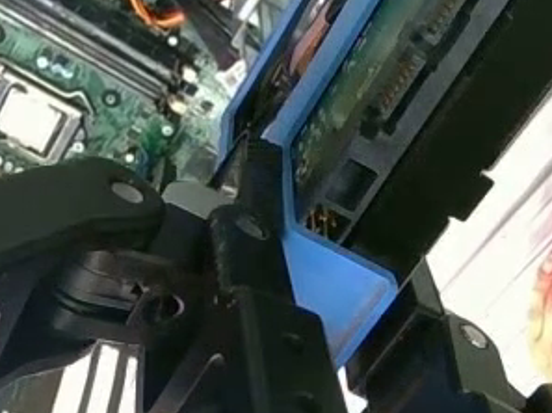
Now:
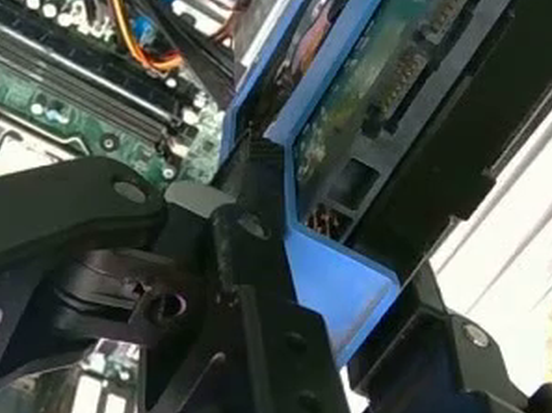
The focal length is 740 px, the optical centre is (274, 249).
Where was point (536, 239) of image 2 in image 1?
[521, 210]
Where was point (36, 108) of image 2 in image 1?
[41, 62]
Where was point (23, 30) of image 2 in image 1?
out of view
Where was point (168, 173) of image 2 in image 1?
[167, 131]
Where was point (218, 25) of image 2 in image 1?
out of view
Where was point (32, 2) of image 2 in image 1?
out of view
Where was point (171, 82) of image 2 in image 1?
[173, 40]
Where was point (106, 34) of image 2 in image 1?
out of view
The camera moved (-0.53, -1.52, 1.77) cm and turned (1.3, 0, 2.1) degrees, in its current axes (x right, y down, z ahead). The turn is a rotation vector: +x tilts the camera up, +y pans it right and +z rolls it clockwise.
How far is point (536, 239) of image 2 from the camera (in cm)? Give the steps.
Match in image 1: (521, 210)
Lens distortion: small
Without the rotation = (521, 210) rotated by (-1.3, 0, -2.1) degrees = (519, 218)
Disparity in y = 218 - 239 = -21 px
Pixels from centre = 218 - 249 = -31 px
Depth = (focal length · move down - pixels from centre · move ahead) / disparity = (740 · (-1.52) - (-31) · 1.77) / (-21) = (-1124.8 - (-54.87)) / (-21) = -1069.93 / (-21) = 50.9 cm
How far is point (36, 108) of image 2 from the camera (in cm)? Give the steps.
Match in image 1: (41, 62)
Lens distortion: small
Without the rotation = (41, 62) rotated by (-1.3, 0, -2.1) degrees = (36, 88)
Disparity in y = 88 - 108 = -20 px
Pixels from centre = 88 - 249 = -161 px
Depth = (focal length · move down - pixels from centre · move ahead) / disparity = (740 · (-1.52) - (-161) · 1.77) / (-20) = (-1124.8 - (-284.97)) / (-20) = -839.83 / (-20) = 42.0 cm
